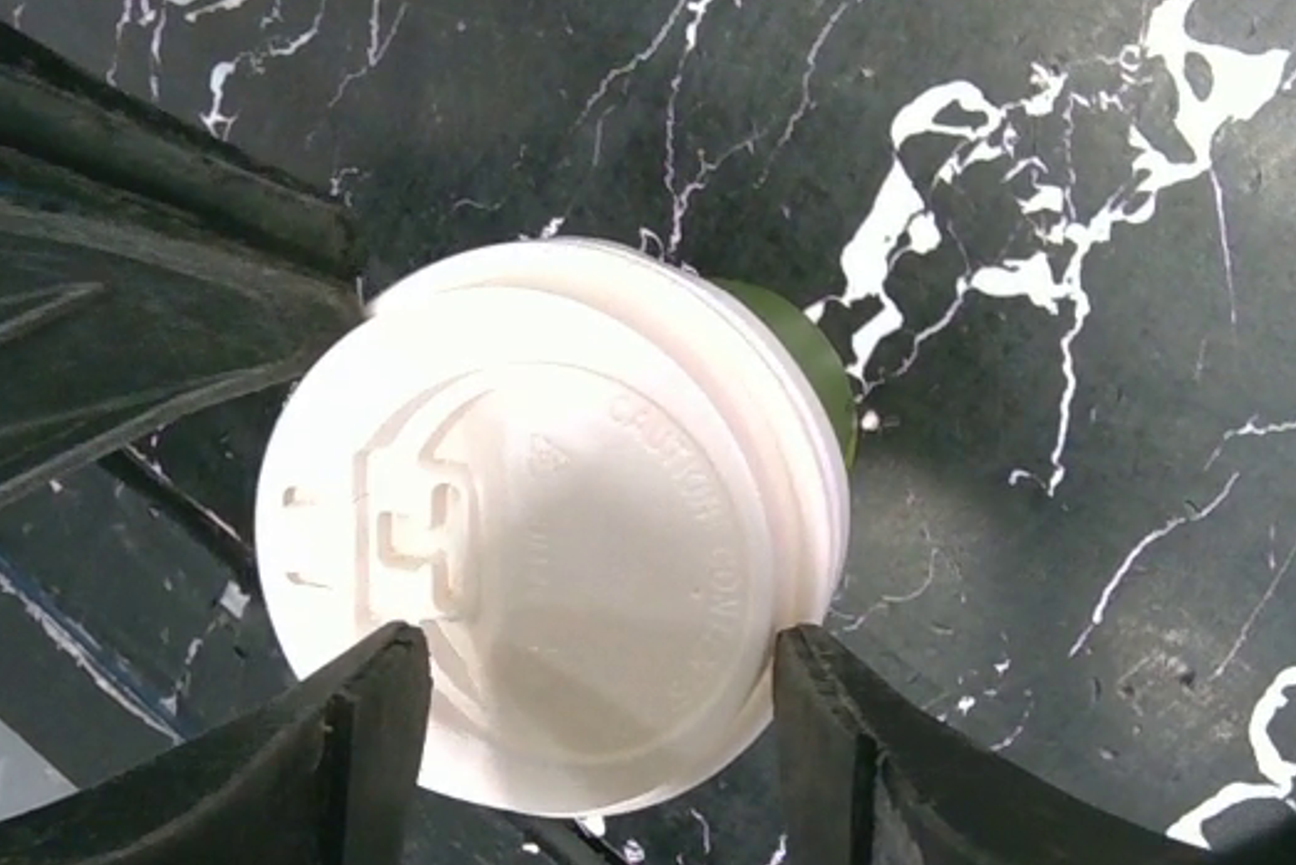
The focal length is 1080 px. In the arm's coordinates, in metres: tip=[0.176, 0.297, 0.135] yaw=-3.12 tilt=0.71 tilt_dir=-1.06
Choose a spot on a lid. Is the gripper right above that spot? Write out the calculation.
Lid: at (511, 501)
Where the gripper would land: (601, 637)
Offset right in the image ≈ -0.013 m
Offset up in the image ≈ 0.018 m
Image right, in the arm's axes = (cos(yaw), sin(yaw)) = (cos(-3.12), sin(-3.12)) = (-1.000, -0.022)
Image up, in the arm's axes = (-sin(yaw), cos(yaw)) = (0.022, -1.000)
Move = offset right × image right + offset up × image up = -0.013 × (-1.000, -0.022) + 0.018 × (0.022, -1.000) = (0.013, -0.018) m
New position = tip + move = (0.176, 0.297) + (0.013, -0.018) = (0.189, 0.279) m
Distance to move = √(0.013² + (-0.018)²) = 0.022 m
Lined up (within 0.02 m)? 0.022 ≥ 0.02, so no
